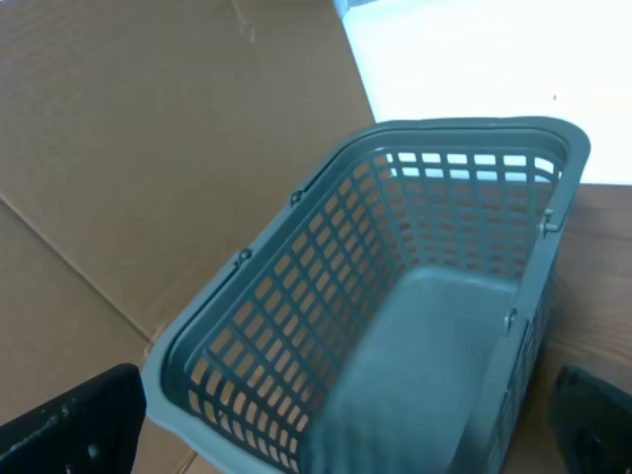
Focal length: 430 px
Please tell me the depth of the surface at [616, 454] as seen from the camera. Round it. ~0.07 m
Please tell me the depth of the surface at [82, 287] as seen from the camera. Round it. ~0.48 m
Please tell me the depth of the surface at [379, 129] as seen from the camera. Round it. ~0.56 m
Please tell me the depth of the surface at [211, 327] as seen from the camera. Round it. ~0.42 m
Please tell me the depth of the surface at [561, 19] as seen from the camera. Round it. ~0.59 m
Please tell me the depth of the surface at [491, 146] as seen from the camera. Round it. ~0.48 m
